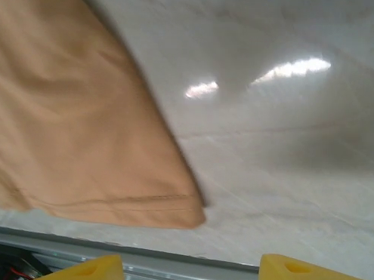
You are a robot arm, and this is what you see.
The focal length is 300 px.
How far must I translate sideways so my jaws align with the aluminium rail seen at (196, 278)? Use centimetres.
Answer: 0.6 centimeters to the right
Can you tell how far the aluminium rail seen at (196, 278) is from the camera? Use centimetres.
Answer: 20.9 centimeters
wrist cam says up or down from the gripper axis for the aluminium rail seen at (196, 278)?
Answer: down
